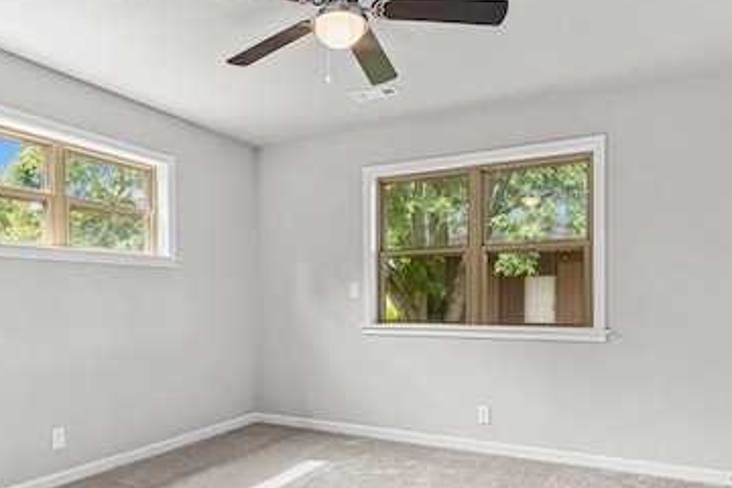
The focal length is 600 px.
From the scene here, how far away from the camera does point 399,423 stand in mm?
4698

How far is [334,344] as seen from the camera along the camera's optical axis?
501cm

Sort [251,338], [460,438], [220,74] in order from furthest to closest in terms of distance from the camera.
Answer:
[251,338]
[460,438]
[220,74]

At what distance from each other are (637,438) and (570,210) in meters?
1.60

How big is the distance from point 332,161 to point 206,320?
1.71 meters

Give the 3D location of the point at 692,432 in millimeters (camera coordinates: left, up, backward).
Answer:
(-2033, -1198, -3842)

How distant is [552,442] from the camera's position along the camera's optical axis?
418 centimetres

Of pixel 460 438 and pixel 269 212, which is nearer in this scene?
pixel 460 438

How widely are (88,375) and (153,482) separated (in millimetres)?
817

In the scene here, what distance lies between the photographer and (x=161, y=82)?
3.84 metres

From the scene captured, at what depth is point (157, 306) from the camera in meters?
4.26

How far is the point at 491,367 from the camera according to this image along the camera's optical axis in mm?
4424

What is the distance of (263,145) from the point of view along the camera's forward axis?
5437 mm

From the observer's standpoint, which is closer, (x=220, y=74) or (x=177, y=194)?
(x=220, y=74)

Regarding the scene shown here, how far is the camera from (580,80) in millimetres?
4079

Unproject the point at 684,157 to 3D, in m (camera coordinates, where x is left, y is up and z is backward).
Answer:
(-1.97, 0.52, -4.01)

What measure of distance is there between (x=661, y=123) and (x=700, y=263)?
3.04 ft

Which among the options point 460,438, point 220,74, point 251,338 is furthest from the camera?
point 251,338

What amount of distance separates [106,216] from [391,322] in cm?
235

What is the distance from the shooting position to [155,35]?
10.4ft

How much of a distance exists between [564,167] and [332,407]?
261 cm

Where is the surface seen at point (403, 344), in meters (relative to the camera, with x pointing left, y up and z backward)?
(-0.29, -0.82, -4.75)

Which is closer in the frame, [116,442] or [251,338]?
[116,442]
